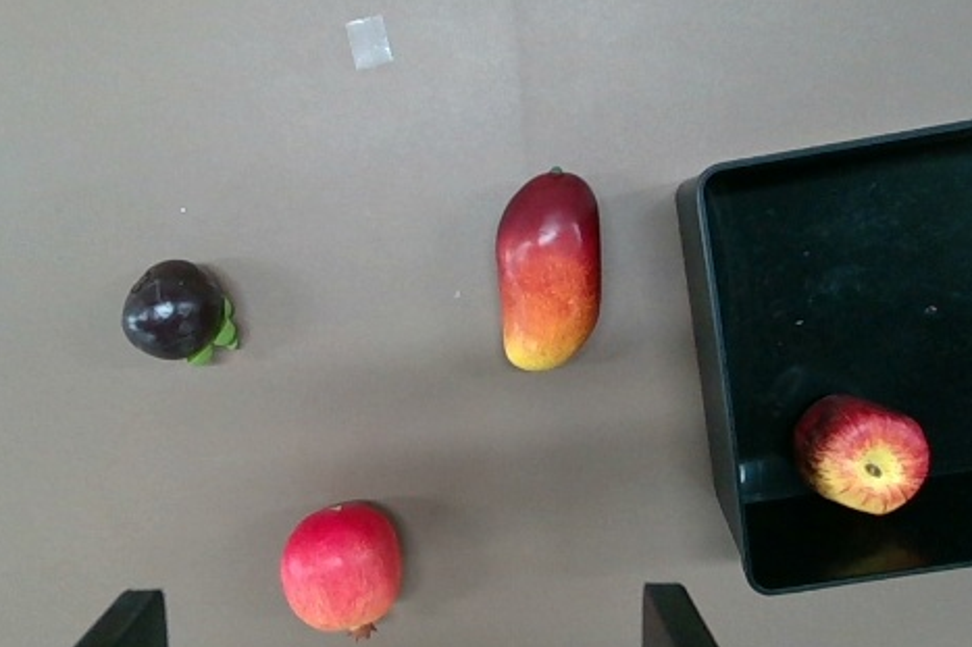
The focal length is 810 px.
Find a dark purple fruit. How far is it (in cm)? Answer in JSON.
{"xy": [175, 311], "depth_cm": 48.3}
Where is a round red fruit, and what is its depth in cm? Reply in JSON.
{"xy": [342, 566], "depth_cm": 49.3}
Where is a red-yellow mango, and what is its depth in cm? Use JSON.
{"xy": [546, 271], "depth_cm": 46.7}
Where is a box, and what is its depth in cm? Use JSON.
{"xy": [719, 354], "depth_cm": 44.0}
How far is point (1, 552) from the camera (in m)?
0.57
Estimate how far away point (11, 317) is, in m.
0.54
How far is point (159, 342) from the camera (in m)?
0.49
